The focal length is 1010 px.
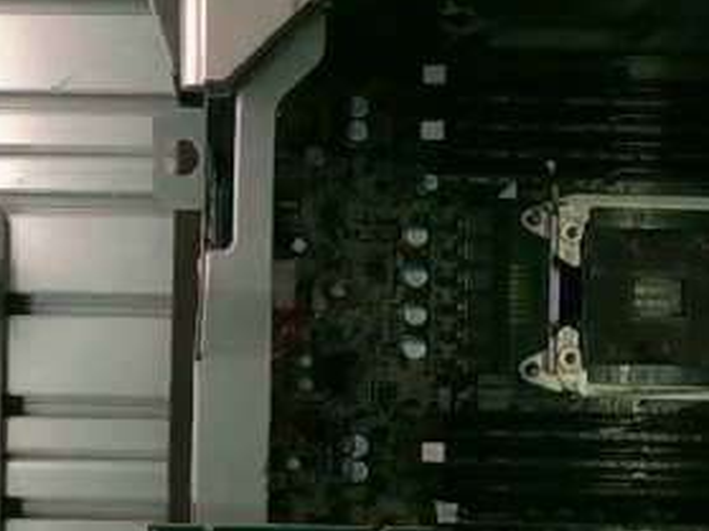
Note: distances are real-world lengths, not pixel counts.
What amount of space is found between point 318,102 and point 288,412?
4.55 inches

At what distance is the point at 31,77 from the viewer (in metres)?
0.39

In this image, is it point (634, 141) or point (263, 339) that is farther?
point (634, 141)

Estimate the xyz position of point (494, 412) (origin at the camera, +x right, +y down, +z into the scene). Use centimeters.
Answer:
(5.0, 5.4, 37.7)

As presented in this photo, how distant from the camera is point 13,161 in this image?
0.38 metres

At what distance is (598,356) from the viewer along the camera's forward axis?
384 millimetres

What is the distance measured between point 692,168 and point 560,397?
0.10 meters

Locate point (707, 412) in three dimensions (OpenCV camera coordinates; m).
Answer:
(0.129, 0.055, 0.388)

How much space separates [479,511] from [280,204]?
134 millimetres

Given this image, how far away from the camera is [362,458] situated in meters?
0.37

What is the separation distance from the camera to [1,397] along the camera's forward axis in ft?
1.23

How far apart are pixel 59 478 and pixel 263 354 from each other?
0.20 metres

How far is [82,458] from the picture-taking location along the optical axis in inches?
15.05

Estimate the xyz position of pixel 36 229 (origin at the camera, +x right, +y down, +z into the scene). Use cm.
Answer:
(-12.5, -1.4, 38.4)

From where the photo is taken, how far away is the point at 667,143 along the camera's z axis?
390 millimetres

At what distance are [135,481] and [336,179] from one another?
14.0 centimetres

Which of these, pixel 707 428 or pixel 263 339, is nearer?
pixel 263 339

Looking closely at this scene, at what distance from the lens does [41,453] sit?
0.38 metres

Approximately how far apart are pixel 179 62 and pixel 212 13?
0.113 ft

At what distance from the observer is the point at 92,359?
384 millimetres
